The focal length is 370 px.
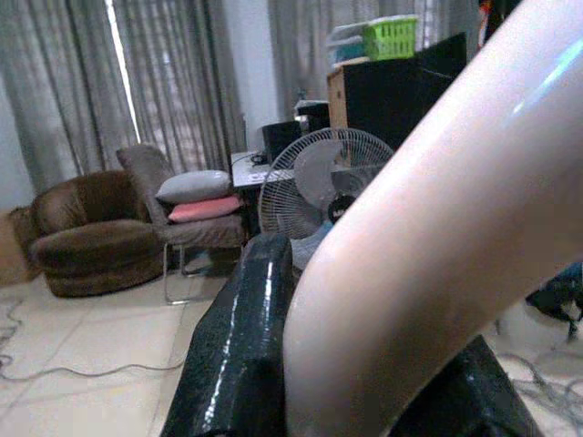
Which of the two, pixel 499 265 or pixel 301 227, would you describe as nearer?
pixel 499 265

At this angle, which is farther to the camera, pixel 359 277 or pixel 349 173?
pixel 349 173

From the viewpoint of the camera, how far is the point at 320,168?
0.960 metres

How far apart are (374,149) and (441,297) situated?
958mm

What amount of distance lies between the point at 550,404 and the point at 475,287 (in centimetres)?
121.0

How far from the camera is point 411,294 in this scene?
0.207ft

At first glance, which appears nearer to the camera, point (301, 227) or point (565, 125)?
point (565, 125)

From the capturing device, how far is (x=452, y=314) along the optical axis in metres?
0.063

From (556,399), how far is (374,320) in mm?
1236

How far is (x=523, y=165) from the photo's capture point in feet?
0.176

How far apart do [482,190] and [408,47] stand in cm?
120.1

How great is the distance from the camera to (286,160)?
3.093 ft

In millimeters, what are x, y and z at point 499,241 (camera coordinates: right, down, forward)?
(32, 4, 58)

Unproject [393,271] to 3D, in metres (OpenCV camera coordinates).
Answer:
(0.017, 0.010, 0.063)

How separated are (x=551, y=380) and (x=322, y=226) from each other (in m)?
0.786

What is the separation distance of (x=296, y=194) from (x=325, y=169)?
0.099m

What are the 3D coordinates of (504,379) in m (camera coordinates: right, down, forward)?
(0.041, 0.032, 0.071)

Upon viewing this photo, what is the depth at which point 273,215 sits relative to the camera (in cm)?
97.3

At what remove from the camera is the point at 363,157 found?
978 mm

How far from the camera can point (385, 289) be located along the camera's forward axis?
64mm

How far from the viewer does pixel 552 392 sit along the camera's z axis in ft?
3.277
